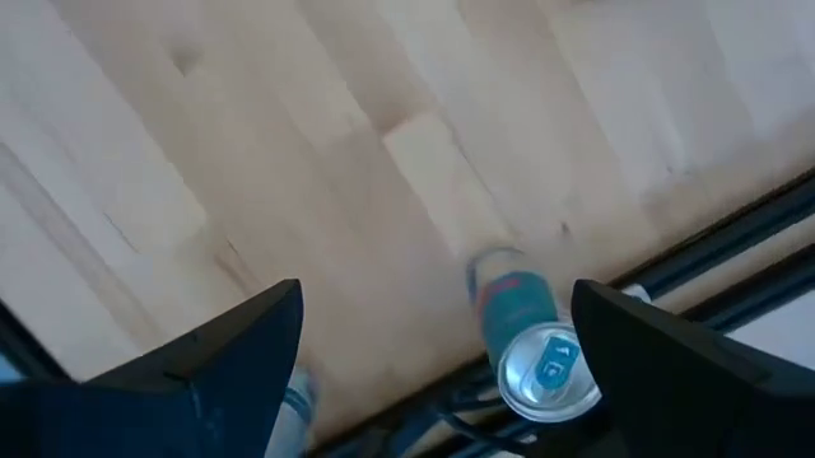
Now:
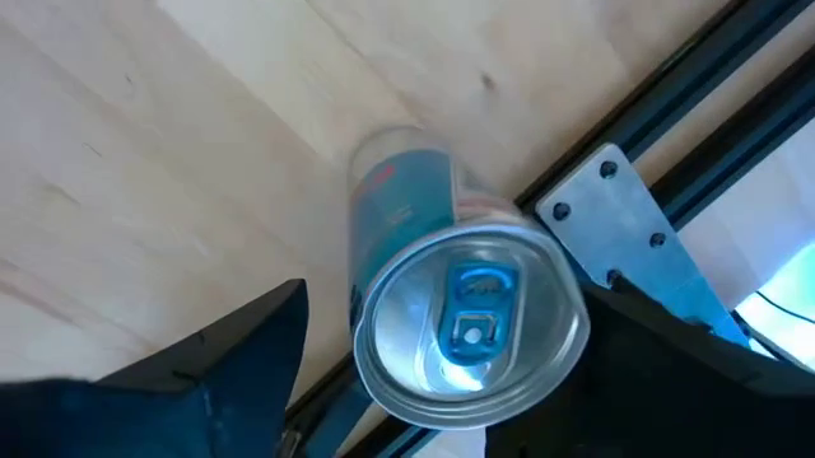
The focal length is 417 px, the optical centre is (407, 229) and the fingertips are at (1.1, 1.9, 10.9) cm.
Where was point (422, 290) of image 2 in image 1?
[530, 350]
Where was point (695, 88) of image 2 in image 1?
[709, 259]
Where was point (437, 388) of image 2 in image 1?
[534, 399]
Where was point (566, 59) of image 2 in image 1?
[618, 224]
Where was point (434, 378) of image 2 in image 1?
[534, 394]
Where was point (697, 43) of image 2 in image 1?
[709, 233]
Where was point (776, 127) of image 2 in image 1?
[768, 298]
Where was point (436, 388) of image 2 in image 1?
[534, 399]
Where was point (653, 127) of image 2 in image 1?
[674, 279]
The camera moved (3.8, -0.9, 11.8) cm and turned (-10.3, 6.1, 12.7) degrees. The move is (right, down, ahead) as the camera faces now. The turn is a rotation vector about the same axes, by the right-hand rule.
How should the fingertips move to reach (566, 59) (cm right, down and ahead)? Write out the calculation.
Match in image 1: (618, 224)
Lens distortion: small
Corrected for the turn = (618, 224) rotated by (10.3, -6.1, -12.7) degrees = (556, 110)
Disparity in y = 110 - 59 = 51 px
Pixels from centre = 110 - 229 = -119 px
Depth = (focal length · move down - pixels from centre · move ahead) / disparity = (417 · (-0.9) - (-119) · 11.8) / 51 = (-375.3 - (-1404.2)) / 51 = 1028.9 / 51 = 20.2 cm
Right of the camera ≈ 7.8 cm
Down from the camera ≈ -8.4 cm
Offset = (right, down, depth) - fingertips = (7.8, -8.4, 20.2) - (1.1, 1.9, 10.9) = (6.7, -10.3, 9.3) cm
Between the fingers? no
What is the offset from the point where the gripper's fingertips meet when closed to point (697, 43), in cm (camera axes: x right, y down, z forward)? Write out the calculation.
Match in image 1: (709, 233)
Lens distortion: small
Corrected for the turn = (709, 233) rotated by (10.3, -6.1, -12.7) degrees = (639, 100)
Disparity in x = 639 - 697 = -58 px
Pixels from centre = 639 - 407 = 232 px
Depth = (focal length · move right - pixels from centre · move ahead) / disparity = (417 · 3.8 - 232 · 11.8) / (-58) = (1584.6 - 2737.6) / (-58) = -1153 / (-58) = 19.9 cm
Right of the camera ≈ 14.0 cm
Down from the camera ≈ -9.0 cm
Offset = (right, down, depth) - fingertips = (14.0, -9.0, 19.9) - (1.1, 1.9, 10.9) = (12.9, -10.9, 9.0) cm
Between the fingers? no
